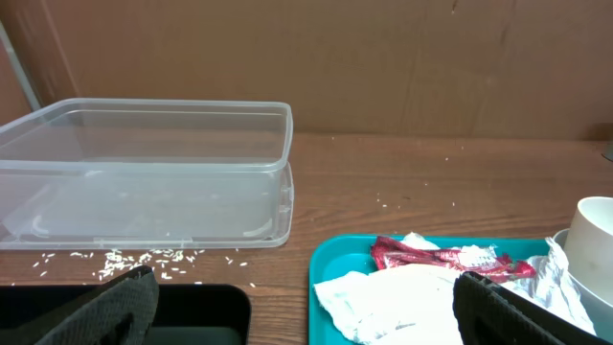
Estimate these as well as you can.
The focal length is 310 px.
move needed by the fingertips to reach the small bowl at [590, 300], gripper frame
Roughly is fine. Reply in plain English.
The TCP reaches the small bowl after a tool-frame translation of 22 cm right, 12 cm down and 10 cm forward.

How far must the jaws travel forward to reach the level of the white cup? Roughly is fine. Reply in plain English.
The gripper's remaining advance to be level with the white cup is 13 cm.

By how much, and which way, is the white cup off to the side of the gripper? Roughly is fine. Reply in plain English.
Compared with the fingertips, the white cup sits off to the side by 23 cm right.

